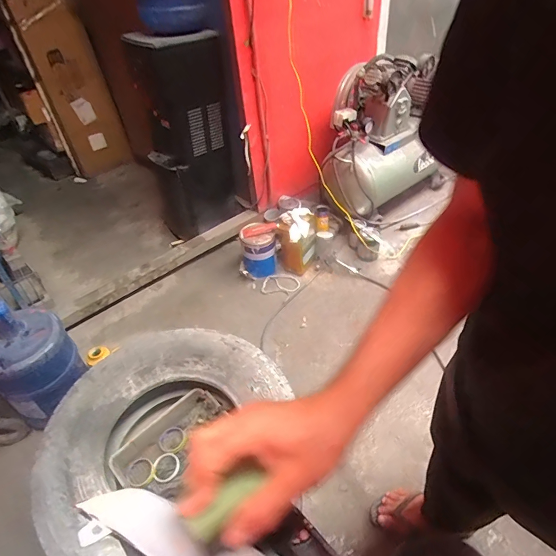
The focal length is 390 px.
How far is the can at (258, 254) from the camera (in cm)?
183.4
